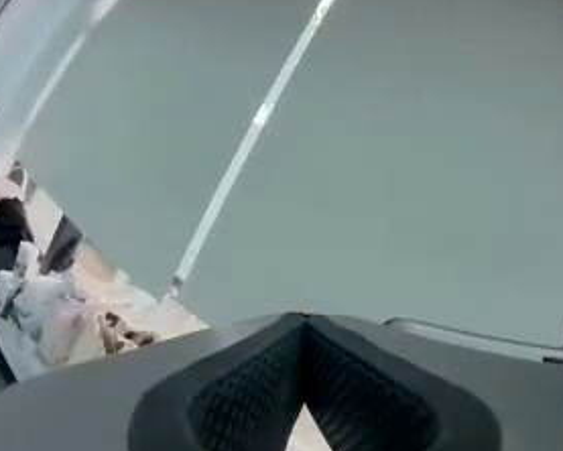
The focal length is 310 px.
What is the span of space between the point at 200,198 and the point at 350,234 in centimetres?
55.0

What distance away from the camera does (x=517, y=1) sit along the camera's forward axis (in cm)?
78.6

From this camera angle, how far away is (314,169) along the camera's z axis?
0.972 meters

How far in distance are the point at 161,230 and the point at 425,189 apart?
92.4 centimetres

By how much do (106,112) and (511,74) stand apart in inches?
70.54

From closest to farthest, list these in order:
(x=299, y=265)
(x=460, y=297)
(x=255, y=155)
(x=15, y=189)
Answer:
(x=460, y=297) → (x=299, y=265) → (x=255, y=155) → (x=15, y=189)

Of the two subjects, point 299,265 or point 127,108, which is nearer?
point 299,265

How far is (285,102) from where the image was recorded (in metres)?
1.055

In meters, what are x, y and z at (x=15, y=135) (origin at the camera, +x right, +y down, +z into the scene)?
(-1.834, -0.530, 1.692)

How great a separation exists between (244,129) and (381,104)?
1.634ft

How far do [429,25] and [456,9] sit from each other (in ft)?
0.460

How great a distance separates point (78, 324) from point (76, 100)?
132.3 cm

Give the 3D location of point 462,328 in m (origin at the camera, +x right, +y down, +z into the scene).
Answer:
(0.471, 0.289, 0.747)

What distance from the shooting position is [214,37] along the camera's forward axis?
1.254m

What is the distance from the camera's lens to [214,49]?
1238 mm

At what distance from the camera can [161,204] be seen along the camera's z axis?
115.6 centimetres

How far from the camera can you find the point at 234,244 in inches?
40.17

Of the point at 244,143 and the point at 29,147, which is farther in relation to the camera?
the point at 29,147

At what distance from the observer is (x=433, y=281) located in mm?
794

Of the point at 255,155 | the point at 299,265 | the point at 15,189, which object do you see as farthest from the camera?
the point at 15,189

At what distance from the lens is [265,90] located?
3.593 feet

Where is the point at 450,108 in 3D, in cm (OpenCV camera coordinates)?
(53.8, -35.7, 84.5)

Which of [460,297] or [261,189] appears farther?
[261,189]
